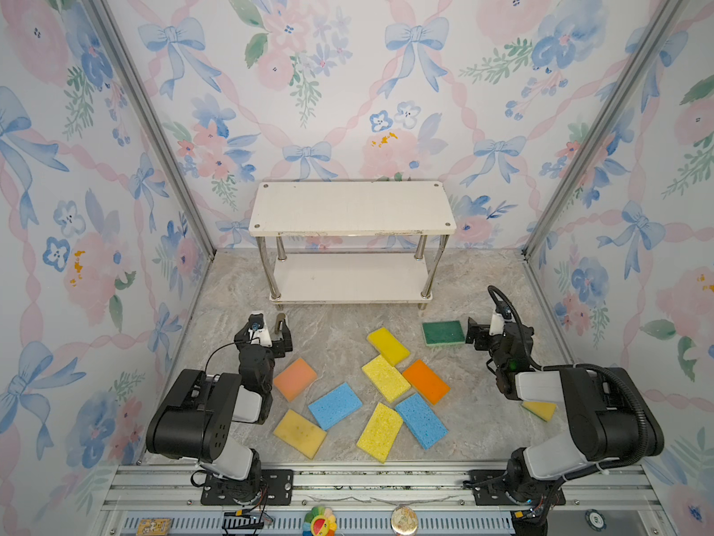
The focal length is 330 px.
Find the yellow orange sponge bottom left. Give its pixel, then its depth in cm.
(305, 436), 81.3 cm
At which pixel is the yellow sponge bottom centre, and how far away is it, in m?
(381, 432), 0.822 m
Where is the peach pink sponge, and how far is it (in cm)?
(293, 382), 90.3 cm
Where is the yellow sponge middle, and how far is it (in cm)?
(389, 380), 90.7 cm
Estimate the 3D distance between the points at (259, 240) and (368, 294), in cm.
37.7
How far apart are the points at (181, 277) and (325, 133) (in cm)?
64.0
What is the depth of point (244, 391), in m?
0.611
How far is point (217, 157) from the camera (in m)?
0.985
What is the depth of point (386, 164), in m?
1.009
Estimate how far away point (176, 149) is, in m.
0.957
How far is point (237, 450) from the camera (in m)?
0.604
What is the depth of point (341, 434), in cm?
83.3
